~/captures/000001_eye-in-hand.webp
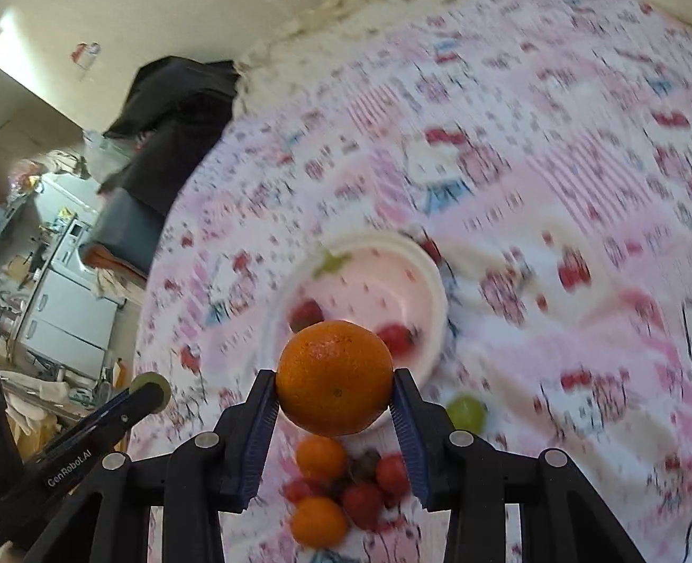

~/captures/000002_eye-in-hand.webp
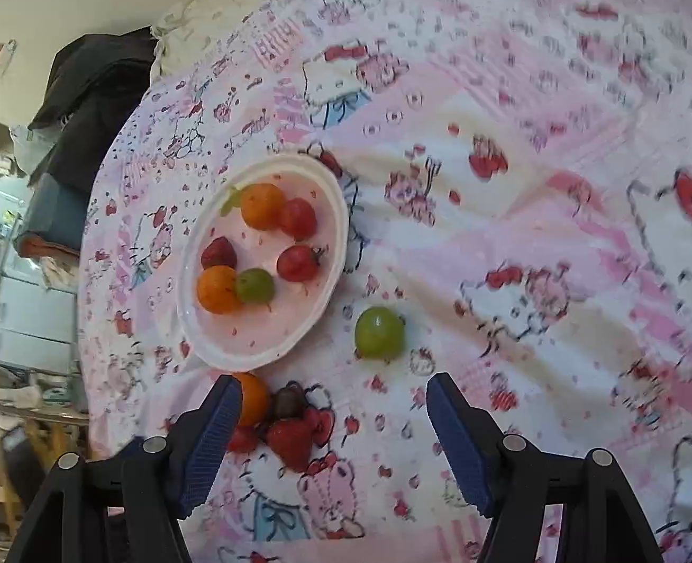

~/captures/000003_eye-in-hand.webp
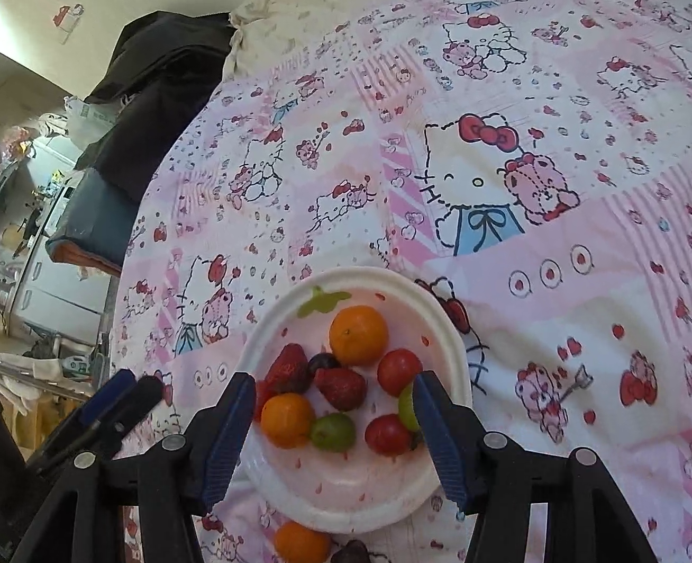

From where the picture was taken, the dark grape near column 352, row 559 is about 16.6 cm away.
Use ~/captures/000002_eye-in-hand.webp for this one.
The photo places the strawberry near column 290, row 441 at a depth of 19.9 cm.
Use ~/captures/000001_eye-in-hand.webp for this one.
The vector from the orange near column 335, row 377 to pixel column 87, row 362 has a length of 272.9 cm.
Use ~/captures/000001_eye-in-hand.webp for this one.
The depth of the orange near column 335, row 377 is 10.2 cm.
